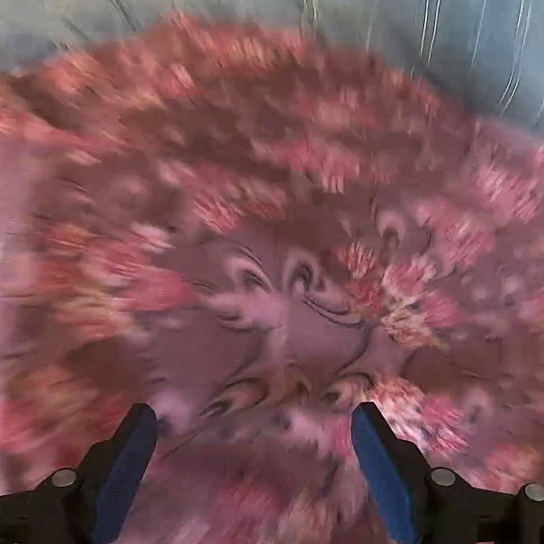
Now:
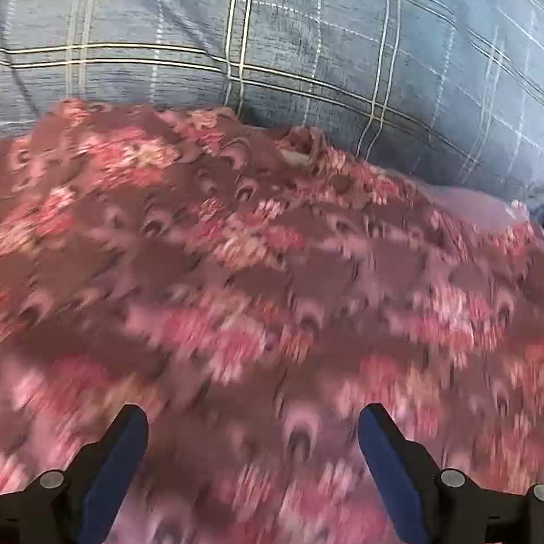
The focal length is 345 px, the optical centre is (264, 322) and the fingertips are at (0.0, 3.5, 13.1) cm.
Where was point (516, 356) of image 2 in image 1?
[543, 233]
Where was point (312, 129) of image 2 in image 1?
[374, 54]
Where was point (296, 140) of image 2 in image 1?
[363, 59]
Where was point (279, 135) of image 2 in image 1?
[349, 54]
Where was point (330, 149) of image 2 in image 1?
[389, 70]
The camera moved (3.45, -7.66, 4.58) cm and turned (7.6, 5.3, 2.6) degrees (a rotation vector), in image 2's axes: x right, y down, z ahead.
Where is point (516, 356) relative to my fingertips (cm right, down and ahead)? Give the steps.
In image 1: (543, 233)
Lens distortion: too large to triangulate
Depth by eye: about 18.8 cm
Right of the camera: about 17.2 cm
Down from the camera: about 2.3 cm
From the fingertips = (right, down, depth) - fingertips = (17.2, 2.3, 18.8) - (0.0, 3.5, 13.1) = (17.2, -1.2, 5.7) cm
Between the fingers? no
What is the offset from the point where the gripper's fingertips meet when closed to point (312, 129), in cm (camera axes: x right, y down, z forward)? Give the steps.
In image 1: (374, 54)
Lens distortion: too large to triangulate
Depth by eye: about 25.2 cm
Right of the camera: about 4.0 cm
Down from the camera: about -16.0 cm
From the fingertips = (right, down, depth) - fingertips = (4.0, -16.0, 25.2) - (0.0, 3.5, 13.1) = (4.0, -19.5, 12.1) cm
Between the fingers? no
